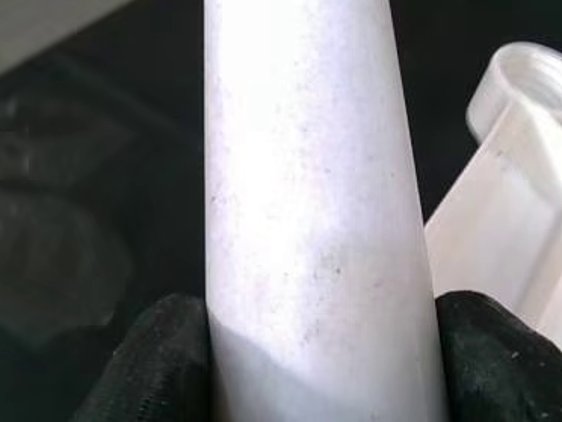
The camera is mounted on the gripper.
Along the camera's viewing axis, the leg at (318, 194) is 8.2 centimetres out.
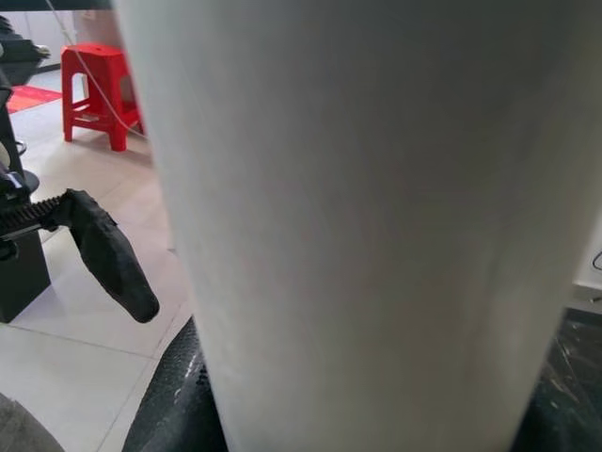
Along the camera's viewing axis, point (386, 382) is 5.7 centimetres out.
